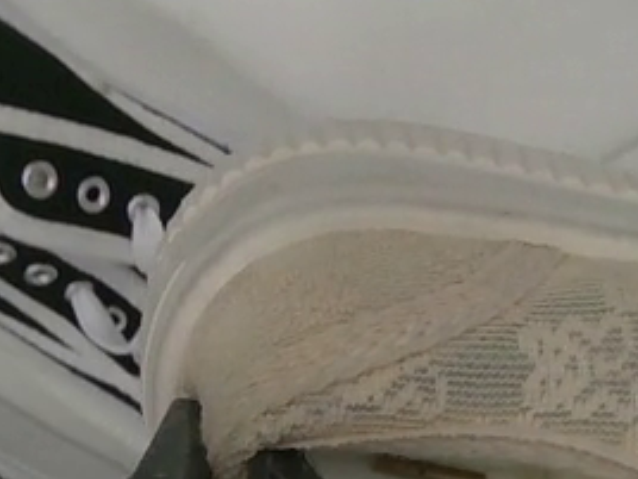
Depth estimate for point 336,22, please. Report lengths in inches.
Approximately 11.7 in.
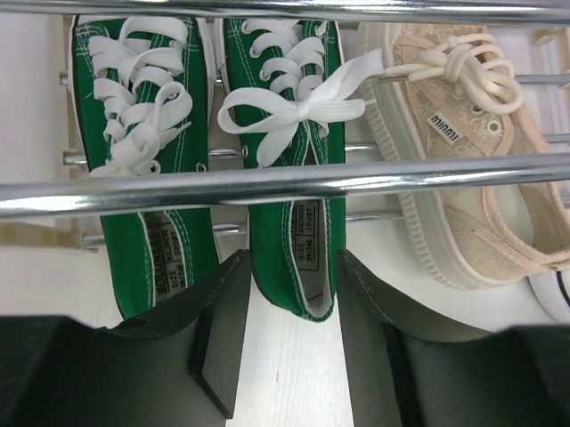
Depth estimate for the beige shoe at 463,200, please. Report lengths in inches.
Approximately 8.6 in.
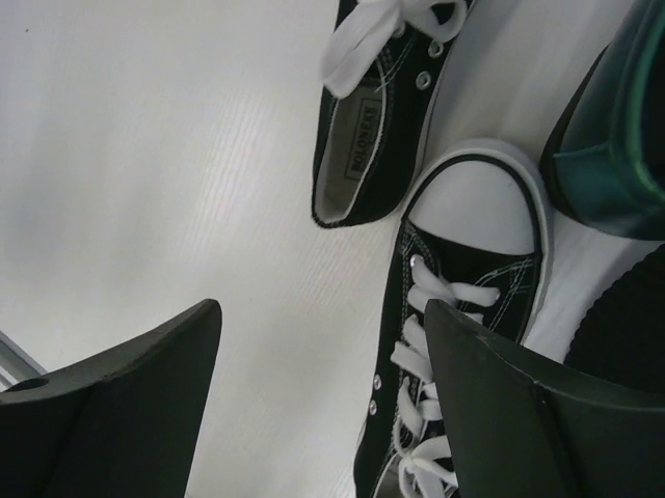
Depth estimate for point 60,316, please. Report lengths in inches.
Approximately 16.2 in.
